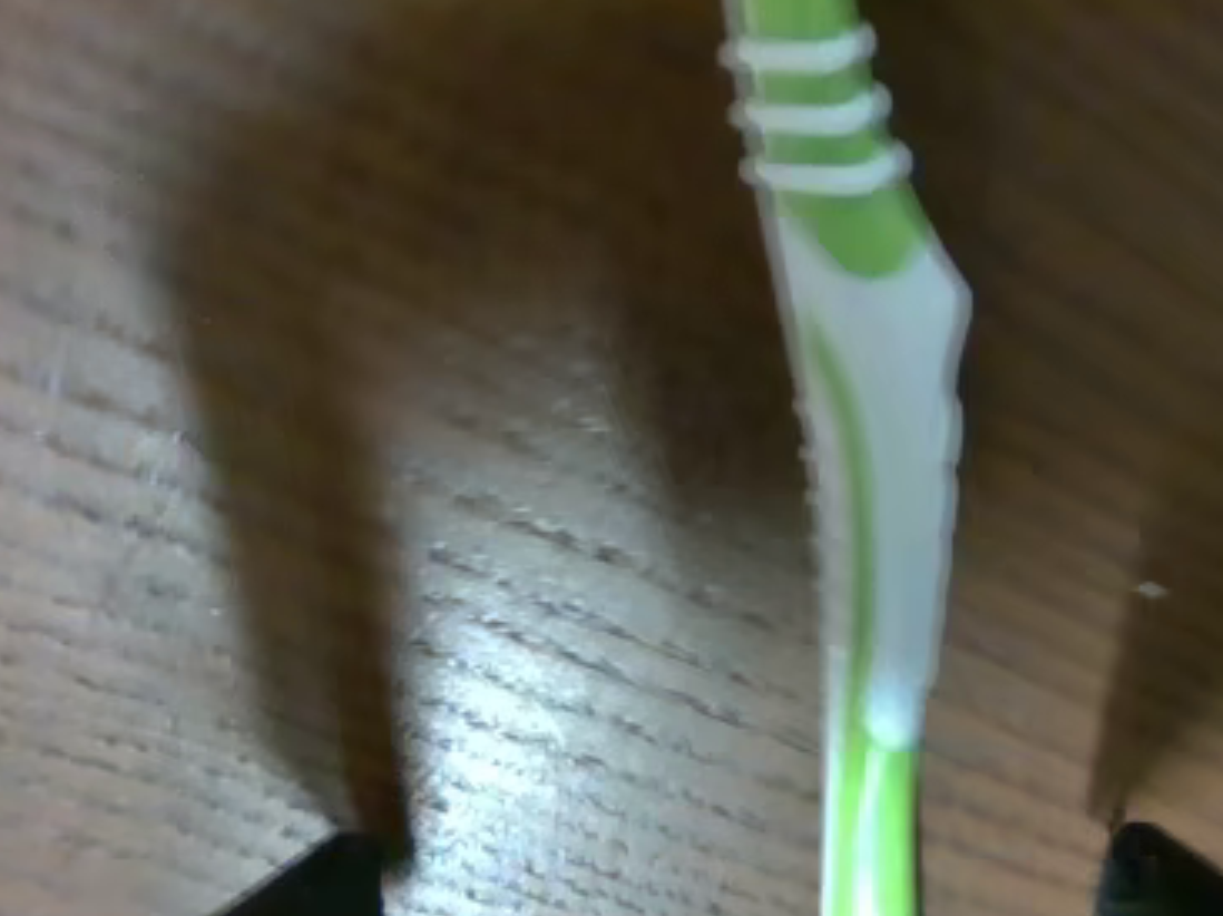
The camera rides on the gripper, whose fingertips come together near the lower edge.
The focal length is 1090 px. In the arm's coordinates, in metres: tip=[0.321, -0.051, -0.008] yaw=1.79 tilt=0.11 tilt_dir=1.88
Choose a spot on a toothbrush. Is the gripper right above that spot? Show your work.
Toothbrush: at (870, 285)
Going straight down, the gripper lands at: (701, 820)
Offset right in the image ≈ 0.012 m
Offset up in the image ≈ 0.053 m
Image right, in the arm's axes = (cos(yaw), sin(yaw)) = (cos(1.79), sin(1.79)) = (-0.217, 0.976)
Image up, in the arm's axes = (-sin(yaw), cos(yaw)) = (-0.976, -0.217)
Move = offset right × image right + offset up × image up = 0.012 × (-0.217, 0.976) + 0.053 × (-0.976, -0.217) = (-0.054, 0.000) m
Goal = tip + move = (0.321, -0.051) + (-0.054, 0.000) = (0.267, -0.051) m
Length of the move = √((-0.054)² + 0.000²) = 0.054 m
Lined up (within 0.02 m)? 0.054 ≥ 0.02, so no
